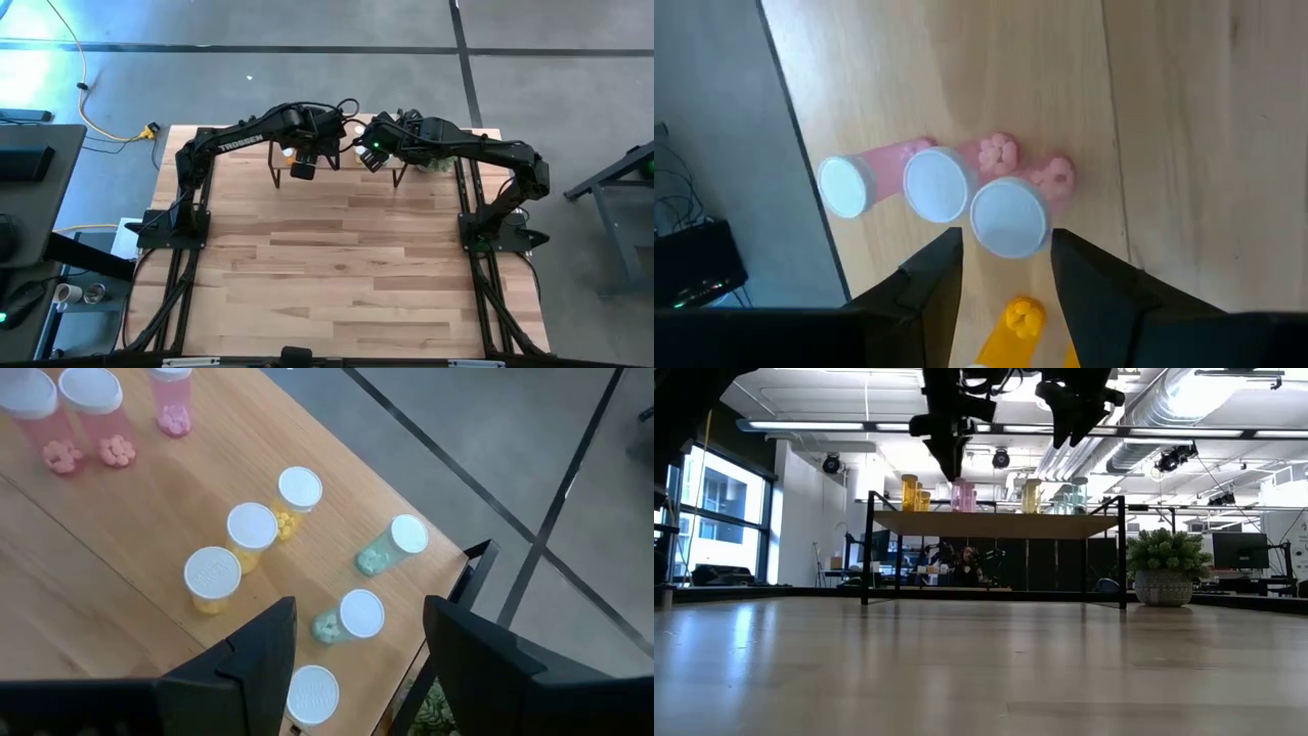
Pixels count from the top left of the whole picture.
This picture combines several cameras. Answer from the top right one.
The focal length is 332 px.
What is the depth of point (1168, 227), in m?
0.281
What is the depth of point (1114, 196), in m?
0.148
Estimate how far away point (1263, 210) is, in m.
0.249
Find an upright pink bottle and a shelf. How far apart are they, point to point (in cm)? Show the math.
Upright pink bottle: at (1010, 213), depth: about 10.2 cm
Shelf: at (1165, 122), depth: about 26.0 cm
Offset across the image: about 14.8 cm
Depth offset = 26.0 - 10.2 = 15.8 cm
Straight-line distance = sqrt(offset across the image^2 + depth offset^2) = sqrt(14.8^2 + 15.8^2) = 21.6 cm
